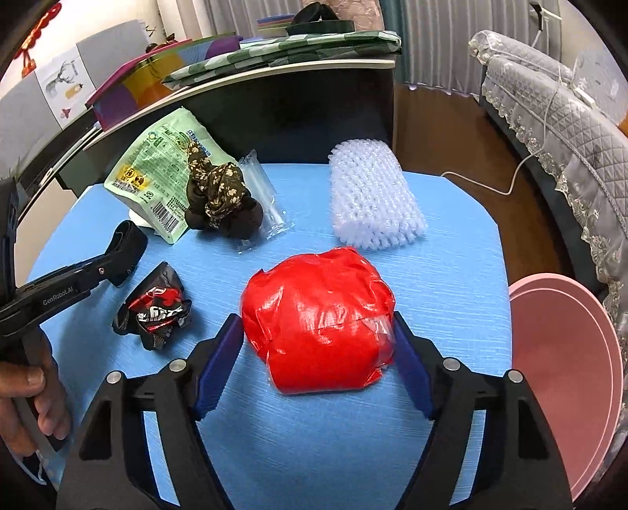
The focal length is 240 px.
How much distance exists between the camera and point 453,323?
0.11 meters

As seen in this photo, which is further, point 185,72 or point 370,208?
point 185,72

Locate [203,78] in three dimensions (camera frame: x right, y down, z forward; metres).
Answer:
(-0.117, -0.190, 0.183)

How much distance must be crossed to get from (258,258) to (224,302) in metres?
0.04

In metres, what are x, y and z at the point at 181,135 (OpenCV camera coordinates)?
(-0.126, -0.118, 0.184)

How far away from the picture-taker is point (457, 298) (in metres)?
0.12

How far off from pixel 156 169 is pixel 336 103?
0.543ft

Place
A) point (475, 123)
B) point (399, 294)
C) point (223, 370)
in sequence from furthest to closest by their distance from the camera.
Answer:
1. point (475, 123)
2. point (399, 294)
3. point (223, 370)

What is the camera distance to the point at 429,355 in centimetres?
7.7

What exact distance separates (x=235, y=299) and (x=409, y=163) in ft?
2.47

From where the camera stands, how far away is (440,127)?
2.909ft

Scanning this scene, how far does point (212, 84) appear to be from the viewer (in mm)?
169

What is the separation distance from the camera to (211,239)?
0.18m

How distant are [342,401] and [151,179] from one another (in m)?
0.23

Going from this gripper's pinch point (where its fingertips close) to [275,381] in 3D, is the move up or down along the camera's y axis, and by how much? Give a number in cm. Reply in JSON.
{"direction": "down", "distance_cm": 1.8}

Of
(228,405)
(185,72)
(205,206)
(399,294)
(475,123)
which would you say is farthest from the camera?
(475,123)

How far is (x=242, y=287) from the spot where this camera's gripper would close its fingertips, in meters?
0.05

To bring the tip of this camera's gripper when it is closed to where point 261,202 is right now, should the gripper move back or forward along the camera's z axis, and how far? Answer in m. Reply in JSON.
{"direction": "forward", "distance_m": 0.045}

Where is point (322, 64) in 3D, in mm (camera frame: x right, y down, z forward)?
(6, -144, 138)

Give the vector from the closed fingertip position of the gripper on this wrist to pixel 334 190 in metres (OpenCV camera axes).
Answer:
(0.013, -0.081, 0.025)

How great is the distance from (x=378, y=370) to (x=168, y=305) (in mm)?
123

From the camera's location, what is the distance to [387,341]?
9.6 centimetres

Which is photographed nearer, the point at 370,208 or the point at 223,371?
the point at 223,371

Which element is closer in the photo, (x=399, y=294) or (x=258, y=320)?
(x=258, y=320)

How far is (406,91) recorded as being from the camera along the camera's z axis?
1309 millimetres

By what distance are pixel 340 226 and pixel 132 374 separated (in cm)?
17.5

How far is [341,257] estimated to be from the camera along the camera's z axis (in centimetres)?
12.2
